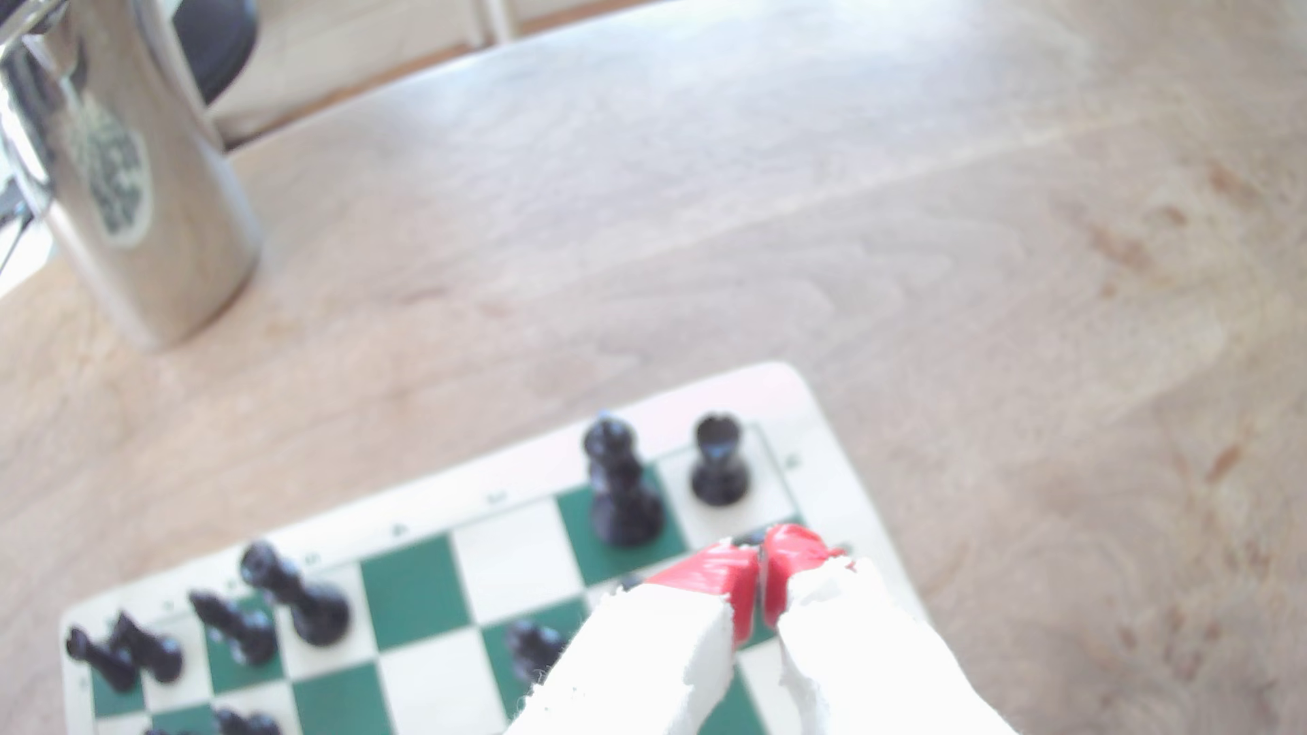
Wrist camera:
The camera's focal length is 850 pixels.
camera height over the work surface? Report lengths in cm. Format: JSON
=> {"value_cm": 25.2}
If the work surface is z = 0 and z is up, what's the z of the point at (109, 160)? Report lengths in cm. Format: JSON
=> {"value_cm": 10.7}
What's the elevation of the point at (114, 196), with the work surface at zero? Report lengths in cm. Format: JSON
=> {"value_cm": 9.0}
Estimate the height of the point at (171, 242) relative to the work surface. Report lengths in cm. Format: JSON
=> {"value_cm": 5.0}
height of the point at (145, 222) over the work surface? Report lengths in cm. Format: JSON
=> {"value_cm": 6.8}
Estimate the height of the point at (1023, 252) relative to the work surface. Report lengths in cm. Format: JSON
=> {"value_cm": 0.0}
